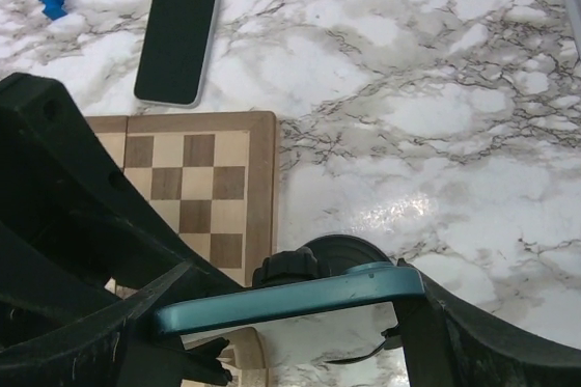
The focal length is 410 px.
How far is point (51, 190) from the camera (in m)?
0.156
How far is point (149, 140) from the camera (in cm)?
38.3
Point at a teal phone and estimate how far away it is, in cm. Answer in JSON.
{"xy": [291, 297], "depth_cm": 9.8}
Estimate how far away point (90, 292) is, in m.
0.140
